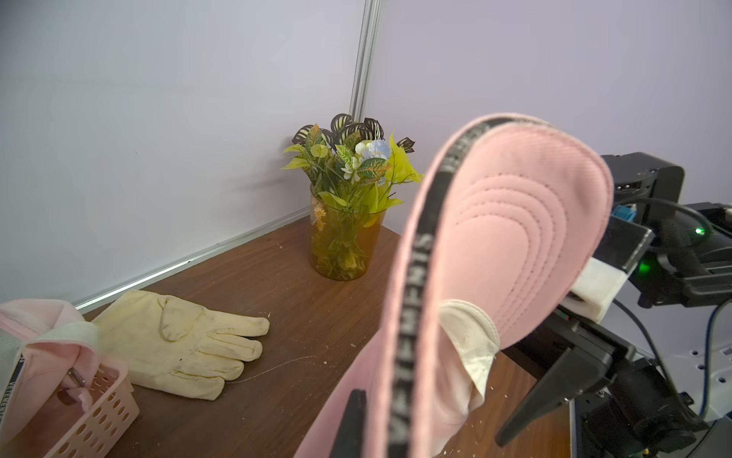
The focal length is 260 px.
### Between the spot at pixel 187,414 and the spot at pixel 345,320, which is nearer the lens?
spot at pixel 187,414

### what depth is the spot at pixel 439,91 at
Answer in inches. Leave out the unit.
23.6

### How much distance separates the camera from the spot at pixel 89,245? Answer in inches. Leave out the unit.
15.3

### Is the distance from the camera to the spot at pixel 234,177 greater than the distance to the spot at pixel 83,279?
yes

